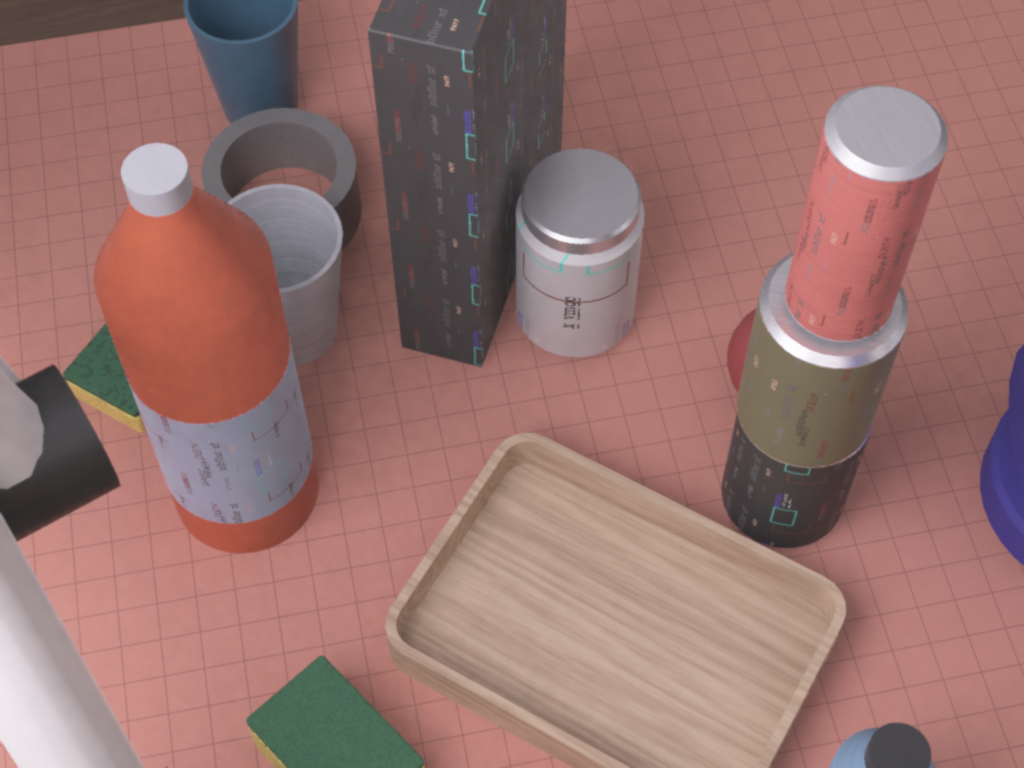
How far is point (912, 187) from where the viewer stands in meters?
0.724

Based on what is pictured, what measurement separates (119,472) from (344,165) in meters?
0.245

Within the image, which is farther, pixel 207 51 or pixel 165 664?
pixel 207 51

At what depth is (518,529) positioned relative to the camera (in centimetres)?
101.9

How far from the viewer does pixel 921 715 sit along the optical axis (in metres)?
0.961

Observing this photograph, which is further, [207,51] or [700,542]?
[207,51]

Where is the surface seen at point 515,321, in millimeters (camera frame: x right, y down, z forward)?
(2, -41, 1100)

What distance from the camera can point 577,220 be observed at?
98.5cm

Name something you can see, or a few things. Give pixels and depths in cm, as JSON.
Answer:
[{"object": "bottle", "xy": [207, 356], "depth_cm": 83.0}, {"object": "box", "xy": [461, 154], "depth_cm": 90.1}]

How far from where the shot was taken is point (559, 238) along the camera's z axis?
980mm

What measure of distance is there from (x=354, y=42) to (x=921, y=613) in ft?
1.867

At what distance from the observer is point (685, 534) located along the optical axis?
1009 millimetres

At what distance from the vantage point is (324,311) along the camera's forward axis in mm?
1040

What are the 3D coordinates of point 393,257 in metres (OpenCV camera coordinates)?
(-0.070, -0.075, 1.004)

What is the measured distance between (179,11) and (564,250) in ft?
5.077

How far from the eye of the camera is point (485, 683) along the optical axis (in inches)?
38.12

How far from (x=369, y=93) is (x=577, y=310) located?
271 millimetres

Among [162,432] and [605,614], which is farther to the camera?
[605,614]
